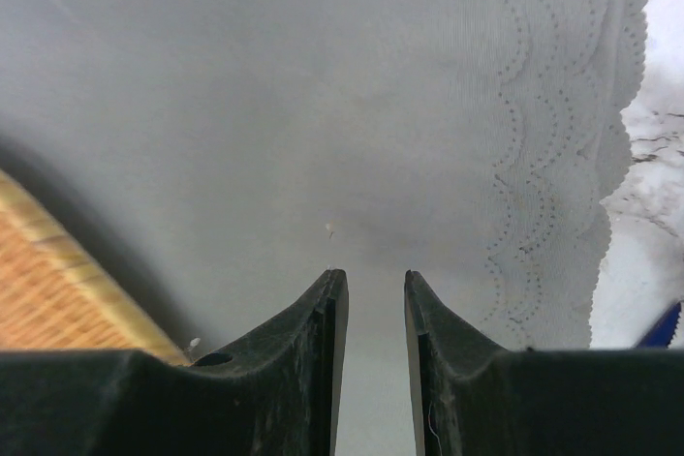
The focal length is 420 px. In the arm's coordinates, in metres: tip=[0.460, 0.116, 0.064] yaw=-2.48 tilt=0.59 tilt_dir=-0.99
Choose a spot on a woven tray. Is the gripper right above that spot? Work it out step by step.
Woven tray: at (52, 303)
Spot straight below the gripper: (374, 245)
Gap right in the picture ≈ -0.114 m
Gap up in the picture ≈ -0.006 m
Picture right, in the arm's axes = (cos(yaw), sin(yaw)) = (cos(-2.48), sin(-2.48)) = (-0.789, -0.614)
Picture up, in the arm's axes = (-sin(yaw), cos(yaw)) = (0.614, -0.789)
Move = gap right · picture right + gap up · picture up = -0.114 · (-0.789, -0.614) + (-0.006) · (0.614, -0.789) = (0.086, 0.075) m
Goal = tip + move = (0.460, 0.116) + (0.086, 0.075) = (0.546, 0.191) m
Length of the move = √(0.086² + 0.075²) = 0.114 m
Lined up (within 0.02 m)? 0.114 ≥ 0.02, so no
